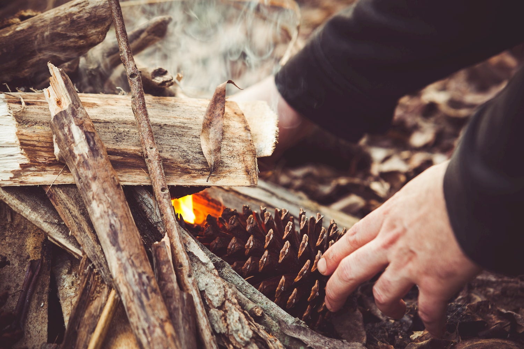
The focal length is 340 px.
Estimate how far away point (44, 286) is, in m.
0.360
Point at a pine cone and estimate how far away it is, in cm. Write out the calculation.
Pixel: (274, 255)
Edge pixels: (208, 216), (325, 287)
Size in pixels = √((325 − 208)² + (287 − 216)²) = 137 px
Real size ≈ 15.3 cm
Depth = focal length × real size / size in pixels = 340 × 15.3 / 137 = 38.0 cm
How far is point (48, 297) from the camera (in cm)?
36.0
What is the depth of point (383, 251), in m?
0.322
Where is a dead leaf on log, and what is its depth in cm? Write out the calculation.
Pixel: (213, 127)
Edge pixels: (206, 180), (222, 83)
Size in pixels = √((222 − 206)² + (180 − 83)²) = 98 px
Real size ≈ 11.7 cm
Depth = focal length × real size / size in pixels = 340 × 11.7 / 98 = 40.6 cm
